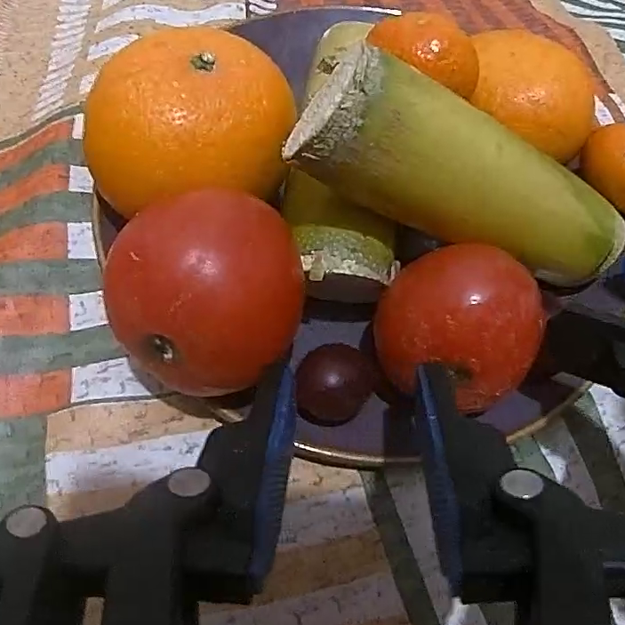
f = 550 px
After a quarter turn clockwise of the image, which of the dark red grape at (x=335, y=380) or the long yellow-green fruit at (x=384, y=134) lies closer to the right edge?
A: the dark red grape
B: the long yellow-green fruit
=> B
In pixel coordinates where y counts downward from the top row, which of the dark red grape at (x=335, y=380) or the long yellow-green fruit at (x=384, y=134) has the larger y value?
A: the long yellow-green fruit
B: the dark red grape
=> B
